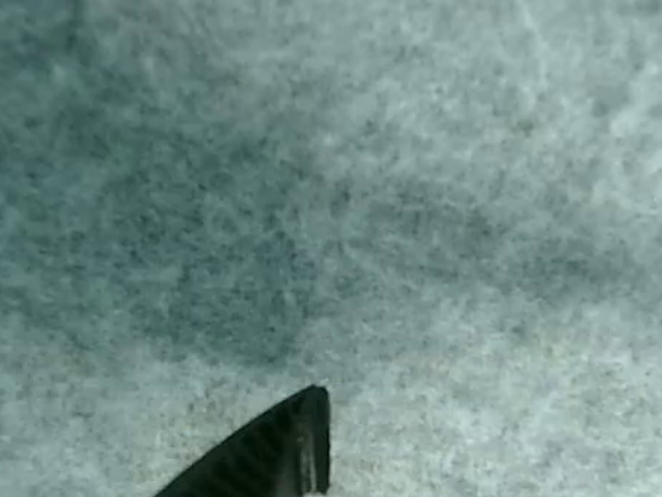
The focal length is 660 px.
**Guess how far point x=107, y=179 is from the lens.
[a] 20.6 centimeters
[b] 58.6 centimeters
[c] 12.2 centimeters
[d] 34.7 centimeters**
c

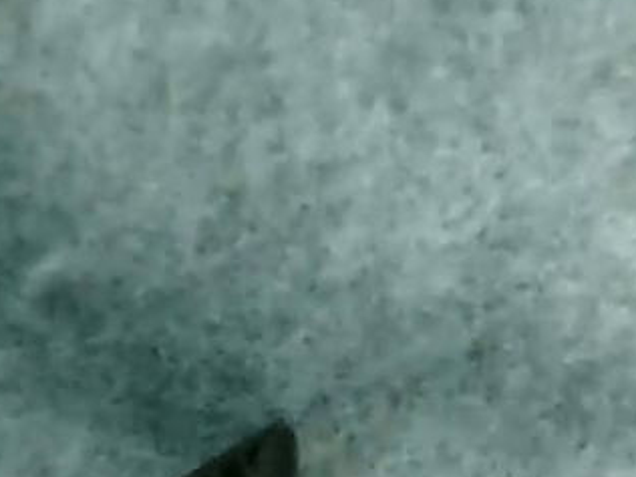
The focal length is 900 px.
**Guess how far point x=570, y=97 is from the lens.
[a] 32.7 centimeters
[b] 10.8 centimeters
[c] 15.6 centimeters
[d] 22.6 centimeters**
b

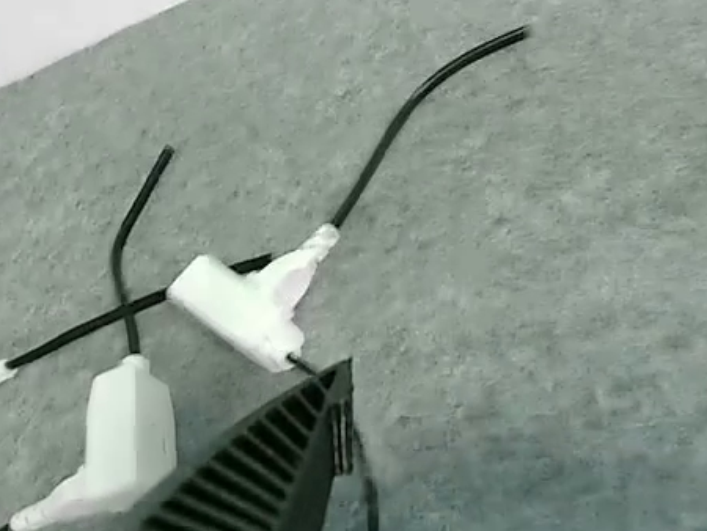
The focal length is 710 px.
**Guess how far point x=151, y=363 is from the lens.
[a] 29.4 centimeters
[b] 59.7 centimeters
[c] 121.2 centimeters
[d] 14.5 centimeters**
a

